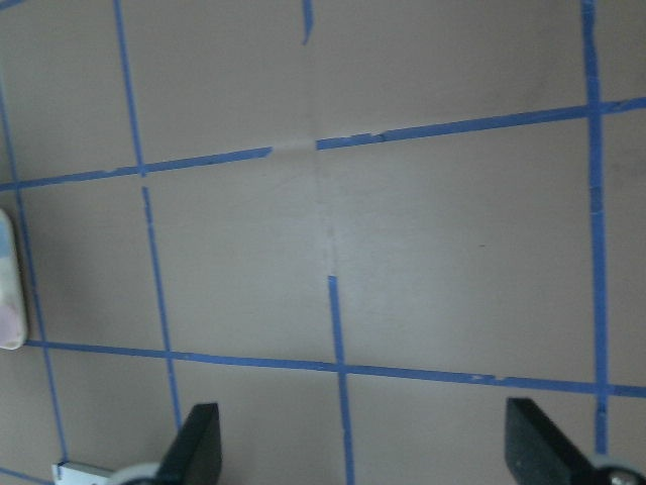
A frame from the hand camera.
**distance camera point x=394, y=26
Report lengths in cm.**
around 43.5 cm

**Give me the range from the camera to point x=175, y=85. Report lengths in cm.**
around 54.1 cm

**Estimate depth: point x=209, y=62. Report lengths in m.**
around 0.518 m

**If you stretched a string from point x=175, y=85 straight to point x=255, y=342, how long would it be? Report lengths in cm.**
around 31.1 cm

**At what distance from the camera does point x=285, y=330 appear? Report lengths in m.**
around 0.532 m

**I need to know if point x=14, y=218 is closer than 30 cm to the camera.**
nope

